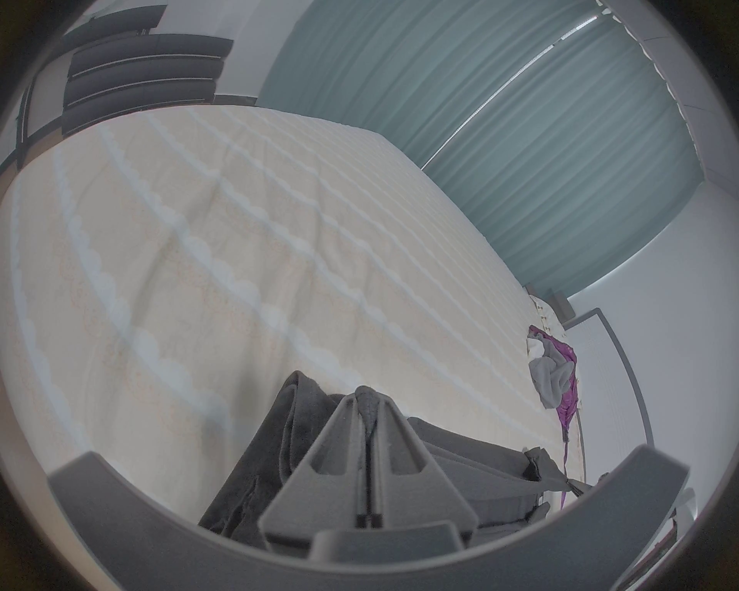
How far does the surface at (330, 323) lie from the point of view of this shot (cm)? The surface at (330, 323) appears at a camera distance of 17.6 cm.
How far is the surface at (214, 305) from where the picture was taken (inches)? In this image, the depth of the surface at (214, 305) is roughly 4.8 in.
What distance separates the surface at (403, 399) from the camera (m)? Looking through the camera, the surface at (403, 399) is about 0.180 m away.
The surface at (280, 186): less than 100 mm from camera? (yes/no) no
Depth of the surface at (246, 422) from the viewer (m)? The surface at (246, 422) sits 0.100 m from the camera.
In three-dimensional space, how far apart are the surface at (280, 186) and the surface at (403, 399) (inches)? From the surface at (280, 186) to the surface at (403, 399) it is 11.4 in.
